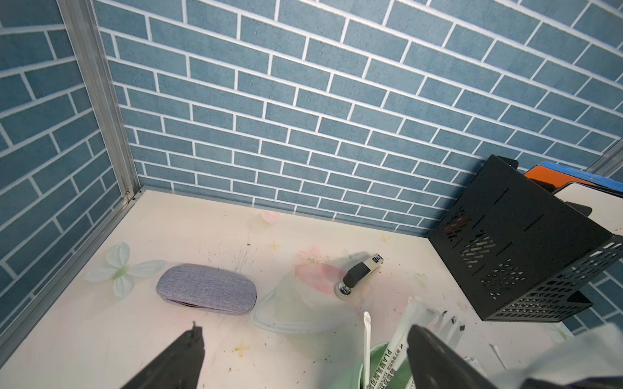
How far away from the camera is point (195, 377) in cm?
8.5

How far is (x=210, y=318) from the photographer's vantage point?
0.365 meters

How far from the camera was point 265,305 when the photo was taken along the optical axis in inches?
15.92

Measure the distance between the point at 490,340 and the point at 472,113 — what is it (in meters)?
0.472

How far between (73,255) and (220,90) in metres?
0.419

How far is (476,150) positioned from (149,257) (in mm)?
774

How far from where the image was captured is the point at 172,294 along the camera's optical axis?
1.150 feet

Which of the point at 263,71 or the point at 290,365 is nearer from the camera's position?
the point at 290,365

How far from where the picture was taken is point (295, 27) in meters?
0.391

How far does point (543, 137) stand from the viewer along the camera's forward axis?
0.538 meters

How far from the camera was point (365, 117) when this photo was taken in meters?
0.489

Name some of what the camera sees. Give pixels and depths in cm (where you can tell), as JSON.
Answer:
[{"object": "clear plastic lid", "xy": [269, 320]}, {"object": "stapler", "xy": [362, 271], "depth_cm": 45.2}, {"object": "grey fabric glasses case", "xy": [206, 289]}]

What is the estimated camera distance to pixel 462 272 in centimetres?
56.6

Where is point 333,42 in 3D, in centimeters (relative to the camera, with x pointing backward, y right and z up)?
(-40.6, 5.4, 28.9)

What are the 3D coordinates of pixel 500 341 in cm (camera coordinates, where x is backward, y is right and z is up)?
(-48.2, 43.5, -27.6)

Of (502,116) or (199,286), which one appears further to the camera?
(502,116)

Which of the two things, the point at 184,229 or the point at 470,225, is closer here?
the point at 184,229

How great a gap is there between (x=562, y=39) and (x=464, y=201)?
33.4 centimetres
